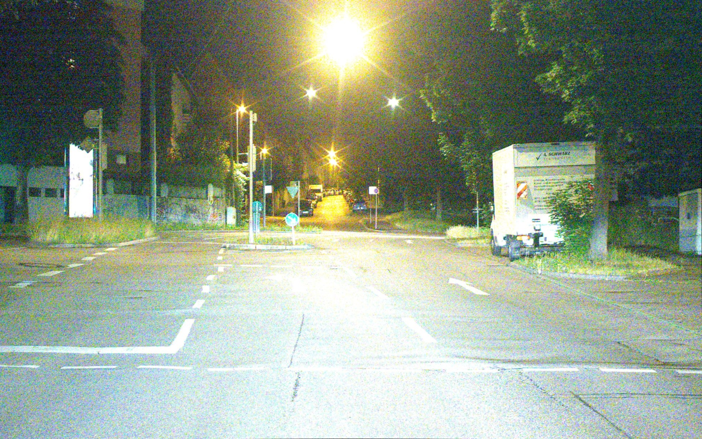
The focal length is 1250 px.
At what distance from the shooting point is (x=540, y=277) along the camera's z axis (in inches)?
1054

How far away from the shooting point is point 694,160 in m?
56.7

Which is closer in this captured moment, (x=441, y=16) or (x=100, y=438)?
(x=100, y=438)

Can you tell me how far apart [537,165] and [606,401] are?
2209cm

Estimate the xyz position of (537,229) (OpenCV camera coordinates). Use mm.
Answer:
(4759, 361, 31551)

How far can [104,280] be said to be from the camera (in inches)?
925

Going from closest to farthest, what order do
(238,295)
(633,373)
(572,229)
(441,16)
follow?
(633,373), (238,295), (572,229), (441,16)

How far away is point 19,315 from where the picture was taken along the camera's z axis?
54.0ft

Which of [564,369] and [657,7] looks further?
[657,7]

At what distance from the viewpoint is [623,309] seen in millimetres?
18814

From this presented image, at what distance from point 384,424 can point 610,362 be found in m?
4.36

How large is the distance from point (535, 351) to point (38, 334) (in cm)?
560

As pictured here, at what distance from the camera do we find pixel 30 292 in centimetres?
2038

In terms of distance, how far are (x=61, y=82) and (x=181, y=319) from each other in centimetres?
3438

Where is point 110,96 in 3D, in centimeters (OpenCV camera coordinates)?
(-954, -472, 5012)

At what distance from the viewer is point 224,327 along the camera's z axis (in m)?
15.4

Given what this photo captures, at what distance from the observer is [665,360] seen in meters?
12.8

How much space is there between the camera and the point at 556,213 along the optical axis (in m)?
31.5

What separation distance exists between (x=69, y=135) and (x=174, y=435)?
4718 cm

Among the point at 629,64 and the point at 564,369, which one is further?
the point at 629,64

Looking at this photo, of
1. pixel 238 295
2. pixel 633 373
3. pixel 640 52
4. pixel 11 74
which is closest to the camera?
pixel 633 373

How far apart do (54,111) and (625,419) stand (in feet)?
137

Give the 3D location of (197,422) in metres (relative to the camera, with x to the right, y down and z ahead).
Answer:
(-1.05, 1.43, 8.71)
